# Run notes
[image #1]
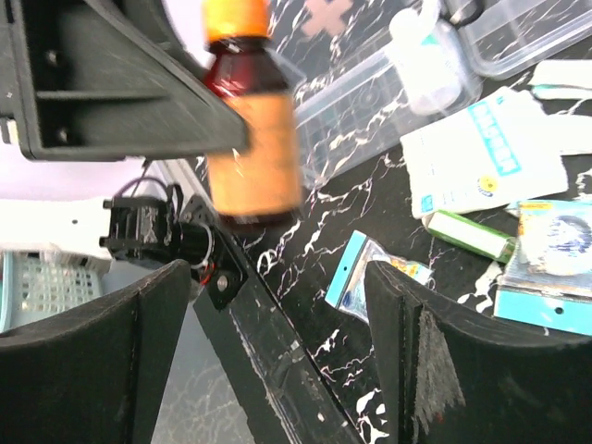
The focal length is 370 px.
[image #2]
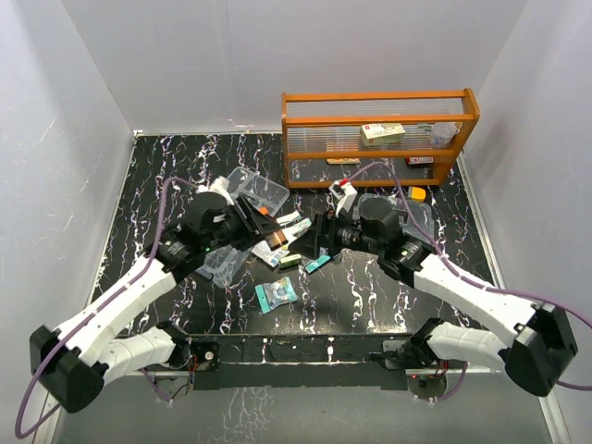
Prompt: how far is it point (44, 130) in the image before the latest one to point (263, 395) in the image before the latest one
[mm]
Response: about 363 mm

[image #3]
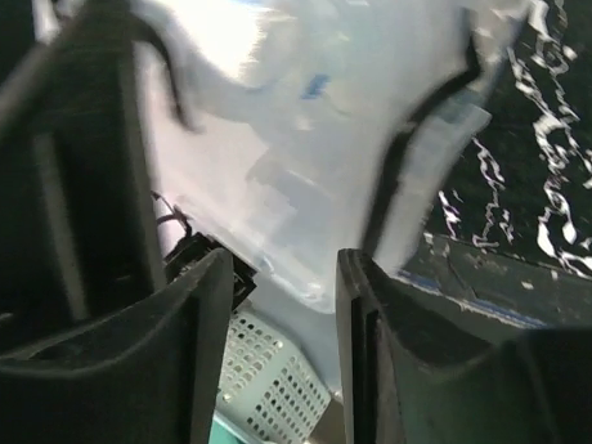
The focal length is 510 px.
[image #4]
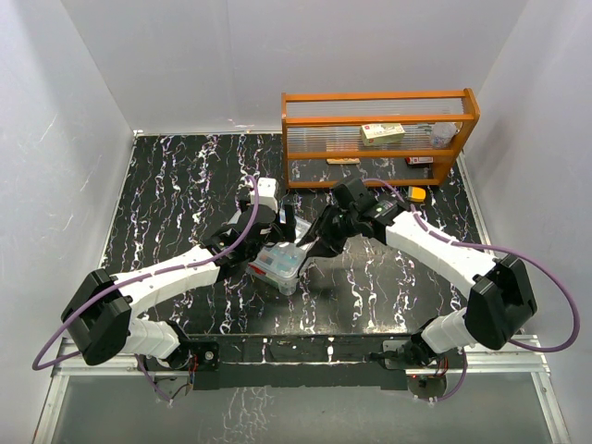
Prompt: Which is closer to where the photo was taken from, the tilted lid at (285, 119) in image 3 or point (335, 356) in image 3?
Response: the tilted lid at (285, 119) in image 3

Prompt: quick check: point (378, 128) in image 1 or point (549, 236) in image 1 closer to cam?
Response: point (549, 236) in image 1

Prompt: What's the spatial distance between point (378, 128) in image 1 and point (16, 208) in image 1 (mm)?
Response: about 404 mm

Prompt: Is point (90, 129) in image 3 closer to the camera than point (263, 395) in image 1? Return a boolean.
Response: true

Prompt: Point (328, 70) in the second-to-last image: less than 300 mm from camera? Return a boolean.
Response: true

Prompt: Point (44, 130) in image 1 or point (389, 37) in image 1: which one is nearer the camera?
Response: point (44, 130) in image 1

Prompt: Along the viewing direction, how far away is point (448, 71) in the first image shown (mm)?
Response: about 291 mm

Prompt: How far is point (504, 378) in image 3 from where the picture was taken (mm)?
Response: about 41 mm

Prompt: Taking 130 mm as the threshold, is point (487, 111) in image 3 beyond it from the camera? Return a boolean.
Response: true

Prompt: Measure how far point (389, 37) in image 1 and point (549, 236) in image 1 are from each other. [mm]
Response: about 271 mm

